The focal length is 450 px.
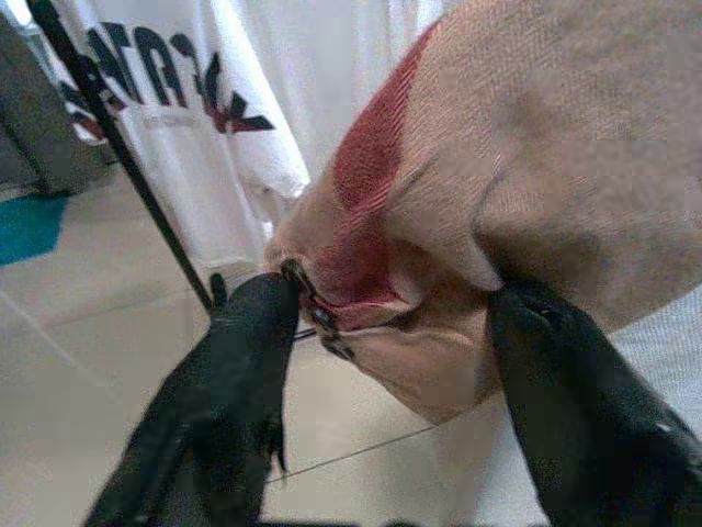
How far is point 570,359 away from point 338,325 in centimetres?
5.8

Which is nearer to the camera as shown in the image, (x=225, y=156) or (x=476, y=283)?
(x=476, y=283)

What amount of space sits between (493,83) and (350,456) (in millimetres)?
855

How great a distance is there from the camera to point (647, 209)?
0.077 meters

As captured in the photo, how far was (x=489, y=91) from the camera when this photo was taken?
0.070 meters

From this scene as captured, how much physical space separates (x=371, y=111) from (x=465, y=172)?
2.0 centimetres

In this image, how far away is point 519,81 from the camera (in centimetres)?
7.0

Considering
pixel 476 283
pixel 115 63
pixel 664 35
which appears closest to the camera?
pixel 664 35

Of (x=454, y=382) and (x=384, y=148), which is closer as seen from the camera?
(x=384, y=148)

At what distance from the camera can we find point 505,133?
74 millimetres

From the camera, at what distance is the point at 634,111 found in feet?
0.230

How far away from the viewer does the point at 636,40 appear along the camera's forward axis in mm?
66

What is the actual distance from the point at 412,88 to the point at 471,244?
0.029 metres

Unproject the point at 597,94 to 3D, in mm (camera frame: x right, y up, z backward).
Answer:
(38, 27, -70)

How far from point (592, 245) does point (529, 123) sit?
0.087 feet

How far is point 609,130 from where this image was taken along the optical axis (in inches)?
2.84

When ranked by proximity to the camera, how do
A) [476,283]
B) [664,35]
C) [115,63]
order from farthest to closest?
[115,63], [476,283], [664,35]

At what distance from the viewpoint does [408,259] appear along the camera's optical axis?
92 mm

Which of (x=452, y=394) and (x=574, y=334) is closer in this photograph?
(x=574, y=334)

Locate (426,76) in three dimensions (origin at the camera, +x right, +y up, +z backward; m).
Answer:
(0.012, 0.030, -0.072)

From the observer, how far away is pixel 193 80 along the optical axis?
0.556 metres

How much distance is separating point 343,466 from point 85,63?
2.541ft

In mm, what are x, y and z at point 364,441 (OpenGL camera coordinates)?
(21, -337, -843)
